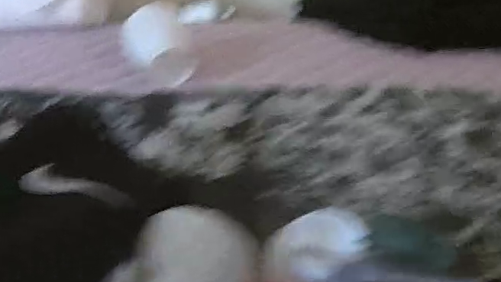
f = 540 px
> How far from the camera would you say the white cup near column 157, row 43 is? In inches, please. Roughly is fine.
17 inches
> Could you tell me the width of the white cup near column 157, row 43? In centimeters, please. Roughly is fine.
6 centimeters
